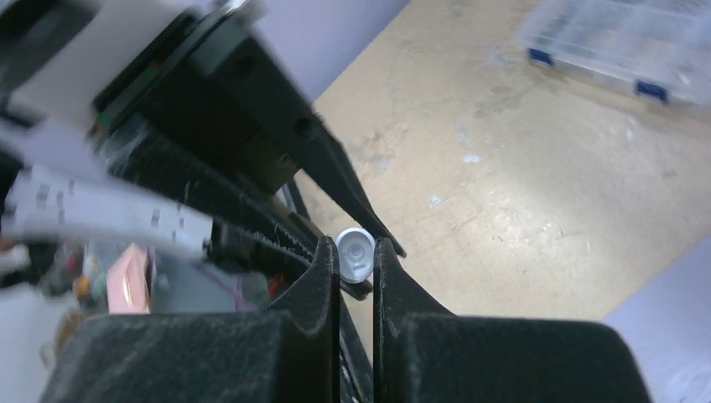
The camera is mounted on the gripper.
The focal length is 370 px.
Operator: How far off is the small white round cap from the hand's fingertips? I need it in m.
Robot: 0.014 metres
